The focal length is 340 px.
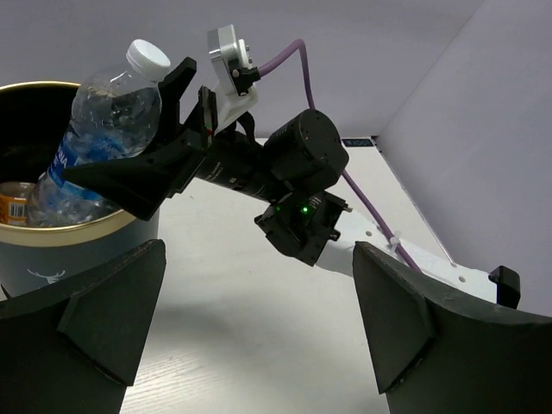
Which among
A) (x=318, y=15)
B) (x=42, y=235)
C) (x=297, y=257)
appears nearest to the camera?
(x=42, y=235)

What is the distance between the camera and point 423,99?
92.4 cm

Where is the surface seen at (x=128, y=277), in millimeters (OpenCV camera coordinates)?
(-47, 23, 114)

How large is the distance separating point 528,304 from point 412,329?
0.874 metres

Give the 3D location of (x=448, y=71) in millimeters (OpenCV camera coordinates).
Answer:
(455, -353, 850)

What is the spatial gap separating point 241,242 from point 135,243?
29.2 centimetres

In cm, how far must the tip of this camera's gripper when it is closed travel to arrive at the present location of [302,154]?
17.0

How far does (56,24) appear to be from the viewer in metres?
0.516

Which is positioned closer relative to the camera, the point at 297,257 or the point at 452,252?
the point at 297,257

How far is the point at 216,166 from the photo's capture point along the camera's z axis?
324mm

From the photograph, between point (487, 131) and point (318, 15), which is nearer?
point (318, 15)

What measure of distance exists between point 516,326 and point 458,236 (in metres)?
0.945

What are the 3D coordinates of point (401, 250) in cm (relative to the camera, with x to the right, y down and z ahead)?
(13.9, 4.2, 35.5)

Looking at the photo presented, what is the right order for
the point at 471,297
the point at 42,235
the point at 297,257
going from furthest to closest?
the point at 297,257, the point at 42,235, the point at 471,297

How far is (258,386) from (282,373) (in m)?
0.047

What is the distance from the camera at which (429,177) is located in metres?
0.933

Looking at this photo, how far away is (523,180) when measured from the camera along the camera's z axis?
2.395ft

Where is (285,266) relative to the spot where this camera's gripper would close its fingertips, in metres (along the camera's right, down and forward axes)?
(0.037, 0.096, 0.529)

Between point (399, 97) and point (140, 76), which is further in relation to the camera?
point (399, 97)

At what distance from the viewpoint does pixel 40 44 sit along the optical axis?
1.744ft

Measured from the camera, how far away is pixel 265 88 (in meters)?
0.764

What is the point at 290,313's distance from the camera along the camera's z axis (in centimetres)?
62.4

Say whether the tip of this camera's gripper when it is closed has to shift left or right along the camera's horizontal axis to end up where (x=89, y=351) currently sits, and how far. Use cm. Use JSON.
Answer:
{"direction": "left", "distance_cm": 4.3}

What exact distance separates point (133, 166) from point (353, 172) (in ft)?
2.394

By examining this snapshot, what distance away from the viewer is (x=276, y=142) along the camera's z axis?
1.053 feet

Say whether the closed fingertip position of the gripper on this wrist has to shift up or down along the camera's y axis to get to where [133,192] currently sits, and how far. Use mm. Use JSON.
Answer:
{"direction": "up", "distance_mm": 32}

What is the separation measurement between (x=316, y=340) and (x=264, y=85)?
542mm
